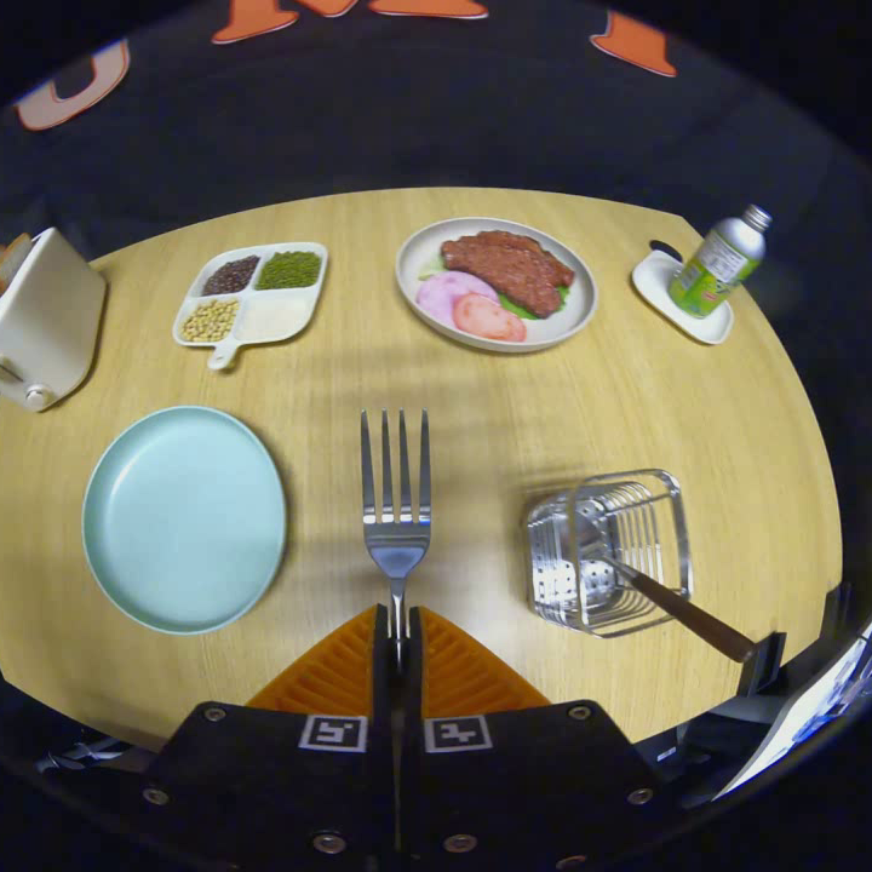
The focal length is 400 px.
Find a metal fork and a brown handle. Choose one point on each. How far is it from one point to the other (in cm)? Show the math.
Metal fork: pixel (394, 531), depth ~ 14.6 cm
Brown handle: pixel (663, 591), depth ~ 16.6 cm
Gap across the image ~ 15.1 cm
Depth gap = 16.6 - 14.6 = 2.0 cm
Distance = sqrt(gap across the image**2 + depth gap**2) = sqrt(15.1**2 + 2.0**2) = 15.2 cm
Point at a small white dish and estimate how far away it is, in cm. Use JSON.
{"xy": [658, 268], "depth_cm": 38.3}
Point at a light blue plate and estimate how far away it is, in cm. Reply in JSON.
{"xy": [183, 494], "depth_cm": 30.1}
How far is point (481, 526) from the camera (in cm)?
29.1
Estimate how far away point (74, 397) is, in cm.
35.8
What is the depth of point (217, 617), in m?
0.256
